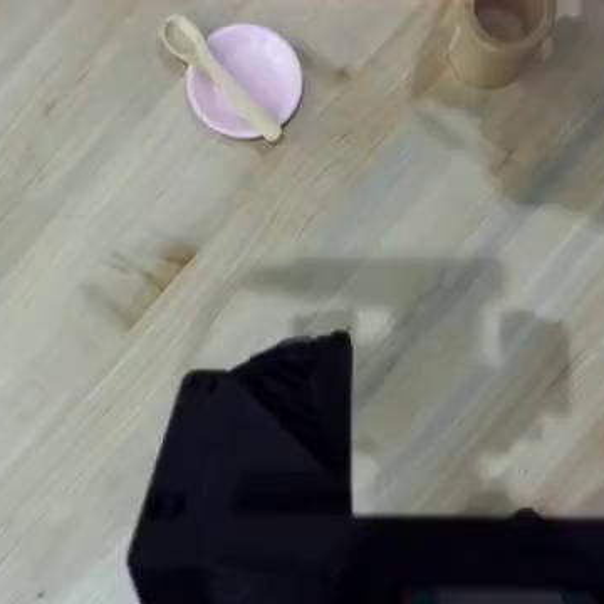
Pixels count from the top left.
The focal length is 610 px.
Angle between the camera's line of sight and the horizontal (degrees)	86
